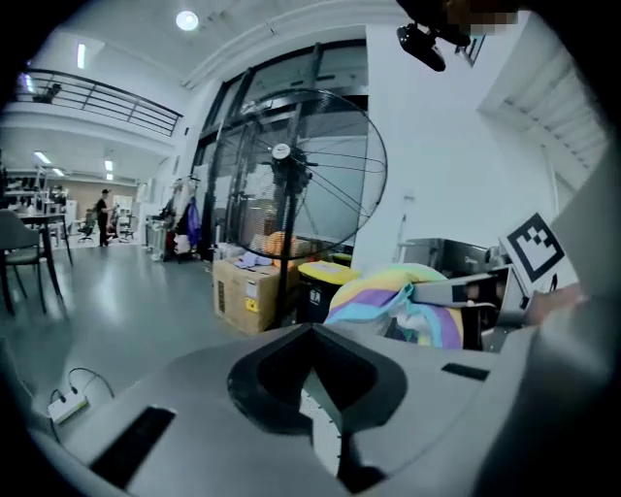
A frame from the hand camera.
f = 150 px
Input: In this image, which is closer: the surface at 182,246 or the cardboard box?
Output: The cardboard box.
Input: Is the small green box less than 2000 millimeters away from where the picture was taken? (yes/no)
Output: This photo doesn't show any small green box.
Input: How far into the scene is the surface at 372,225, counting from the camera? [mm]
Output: 1103 millimeters.
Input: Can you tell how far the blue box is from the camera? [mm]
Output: I can't answer that: there isn't a blue box in the photo.
